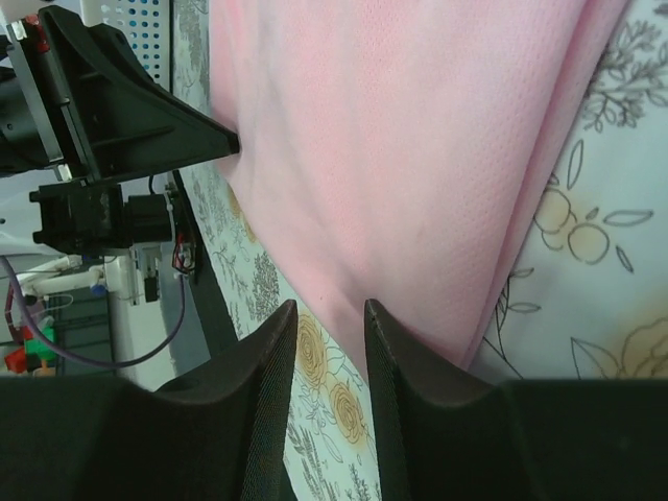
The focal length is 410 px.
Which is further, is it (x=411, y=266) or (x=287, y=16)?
(x=287, y=16)

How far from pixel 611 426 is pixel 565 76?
73mm

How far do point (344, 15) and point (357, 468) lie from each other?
18.0cm

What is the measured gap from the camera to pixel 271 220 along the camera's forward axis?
0.673 ft

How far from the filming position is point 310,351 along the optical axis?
0.21 meters

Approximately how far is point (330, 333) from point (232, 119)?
0.15 meters

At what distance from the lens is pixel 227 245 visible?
344mm

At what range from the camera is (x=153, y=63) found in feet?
1.53

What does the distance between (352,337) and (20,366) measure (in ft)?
10.20

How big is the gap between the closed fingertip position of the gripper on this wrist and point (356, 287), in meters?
0.01

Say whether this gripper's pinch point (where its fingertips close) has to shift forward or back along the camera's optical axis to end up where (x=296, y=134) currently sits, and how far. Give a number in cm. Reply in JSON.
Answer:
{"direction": "forward", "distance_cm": 2.0}

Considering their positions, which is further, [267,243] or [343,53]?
[267,243]

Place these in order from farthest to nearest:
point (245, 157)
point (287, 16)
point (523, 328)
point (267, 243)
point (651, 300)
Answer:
point (245, 157), point (267, 243), point (287, 16), point (523, 328), point (651, 300)

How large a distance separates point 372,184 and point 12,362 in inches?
125.57

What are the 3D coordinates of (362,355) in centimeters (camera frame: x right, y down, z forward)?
(1.1, 3.8, 15.6)

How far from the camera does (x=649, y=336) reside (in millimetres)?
75

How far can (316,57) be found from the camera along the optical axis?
5.85 inches

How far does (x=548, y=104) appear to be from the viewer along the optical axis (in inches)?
3.25

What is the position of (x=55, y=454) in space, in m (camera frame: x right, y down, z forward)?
(-0.021, 0.015, 0.030)

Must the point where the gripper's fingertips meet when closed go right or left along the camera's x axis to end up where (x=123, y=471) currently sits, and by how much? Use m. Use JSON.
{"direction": "left", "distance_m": 0.017}

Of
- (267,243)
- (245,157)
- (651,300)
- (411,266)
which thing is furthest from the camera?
(245,157)

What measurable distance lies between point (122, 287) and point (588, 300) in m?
1.58

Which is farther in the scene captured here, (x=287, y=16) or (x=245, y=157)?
(x=245, y=157)

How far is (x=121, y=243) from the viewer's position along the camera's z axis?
0.48m

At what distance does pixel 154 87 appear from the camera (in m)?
0.27

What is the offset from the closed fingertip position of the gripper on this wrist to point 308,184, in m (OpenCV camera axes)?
(-0.009, -0.048, 0.019)

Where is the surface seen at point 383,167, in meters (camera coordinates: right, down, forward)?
(0.015, -0.027, 0.126)
